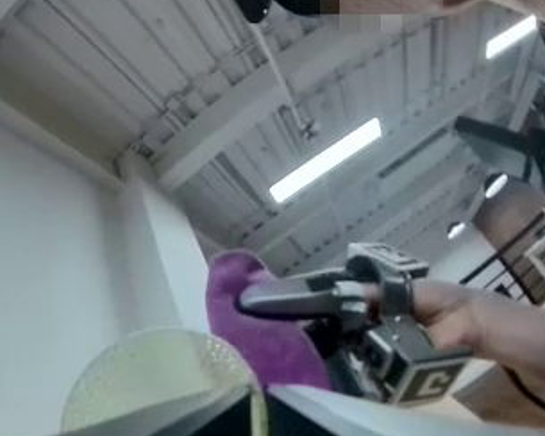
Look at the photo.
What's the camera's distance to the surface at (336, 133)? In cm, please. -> 282.7
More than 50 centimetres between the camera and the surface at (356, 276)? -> no
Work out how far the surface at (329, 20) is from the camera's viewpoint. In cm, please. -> 187.4
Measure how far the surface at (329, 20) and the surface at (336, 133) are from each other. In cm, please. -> 116.2
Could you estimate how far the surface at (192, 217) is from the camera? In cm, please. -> 257.3
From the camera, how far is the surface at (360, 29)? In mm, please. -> 1723
